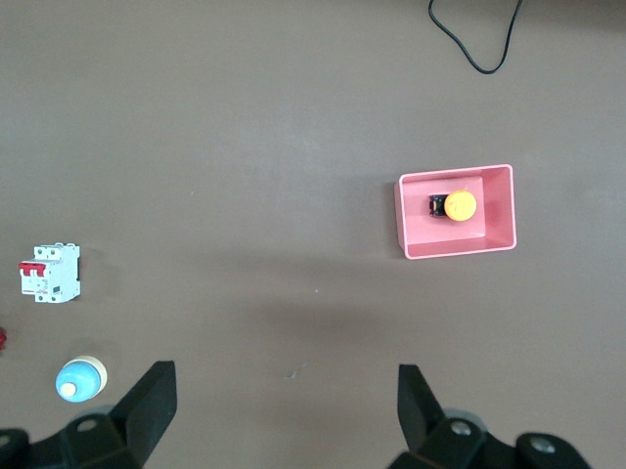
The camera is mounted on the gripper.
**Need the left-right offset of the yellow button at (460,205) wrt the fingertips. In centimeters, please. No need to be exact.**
19 cm right, more or less.

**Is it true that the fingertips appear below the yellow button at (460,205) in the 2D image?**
Yes.

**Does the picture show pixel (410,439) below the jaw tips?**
Yes.

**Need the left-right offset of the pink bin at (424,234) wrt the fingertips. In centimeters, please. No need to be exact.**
17 cm right, more or less.

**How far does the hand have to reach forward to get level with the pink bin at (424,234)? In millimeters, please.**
389 mm in the pointing direction.

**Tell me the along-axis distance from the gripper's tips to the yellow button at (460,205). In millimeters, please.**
Close to 311 mm.

